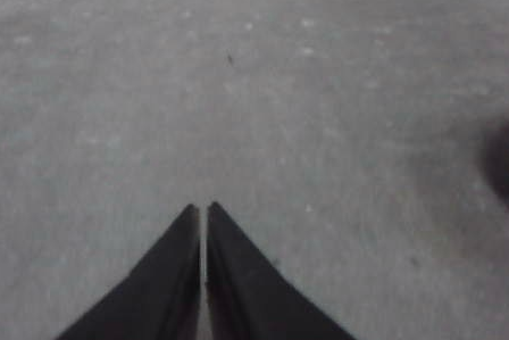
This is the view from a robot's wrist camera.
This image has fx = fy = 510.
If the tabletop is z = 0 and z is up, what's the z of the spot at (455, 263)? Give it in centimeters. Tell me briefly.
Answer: It's 0.0 centimeters up.
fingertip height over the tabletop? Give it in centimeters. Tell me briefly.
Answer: I'd estimate 12.8 centimeters.
